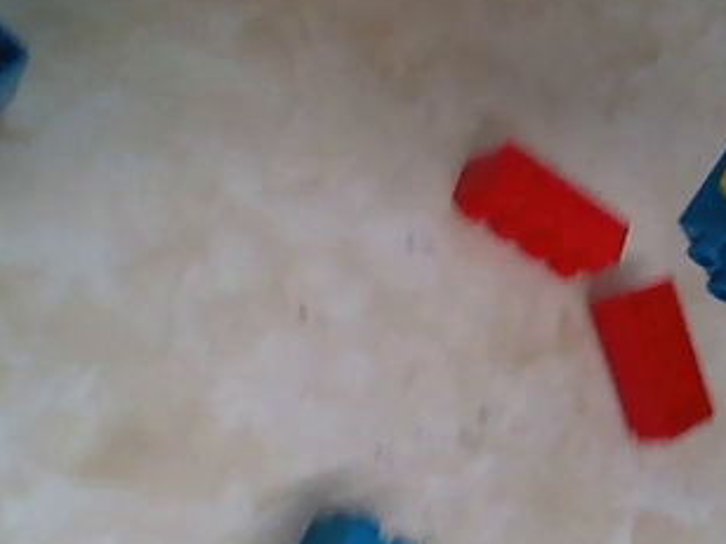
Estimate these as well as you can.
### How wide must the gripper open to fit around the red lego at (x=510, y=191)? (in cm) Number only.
3.3

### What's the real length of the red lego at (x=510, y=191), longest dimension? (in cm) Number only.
7.0

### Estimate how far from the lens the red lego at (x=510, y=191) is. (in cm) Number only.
34.2

